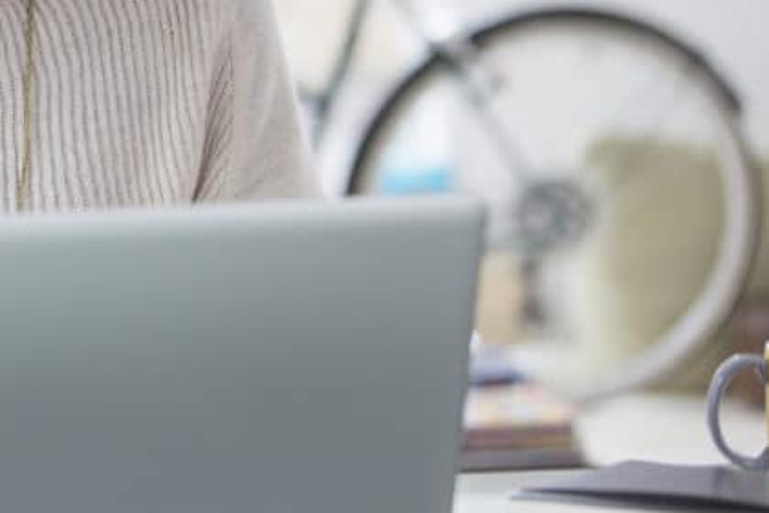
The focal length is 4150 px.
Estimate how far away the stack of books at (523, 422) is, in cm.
439.6
